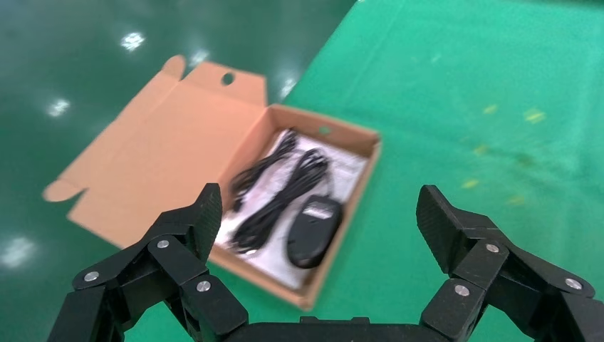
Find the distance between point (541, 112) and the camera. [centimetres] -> About 42.7 centimetres.
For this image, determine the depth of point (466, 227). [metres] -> Its depth is about 0.118 metres.
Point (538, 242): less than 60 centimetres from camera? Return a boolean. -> true
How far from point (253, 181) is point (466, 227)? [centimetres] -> It's about 34.1 centimetres.
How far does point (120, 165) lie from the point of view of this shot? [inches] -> It's about 18.6 inches away.
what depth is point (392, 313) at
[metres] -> 0.342 metres or so.
